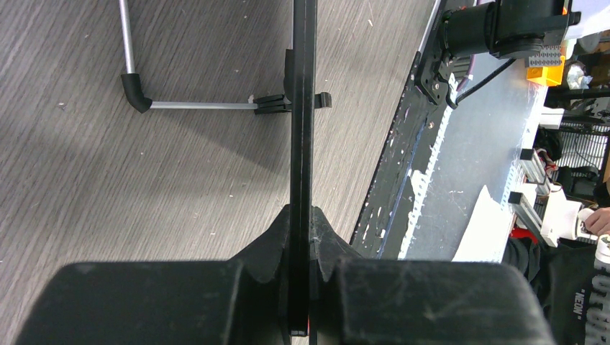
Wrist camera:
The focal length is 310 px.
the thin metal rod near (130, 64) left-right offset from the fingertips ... Left: 112 mm
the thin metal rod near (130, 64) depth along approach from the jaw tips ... 104 mm
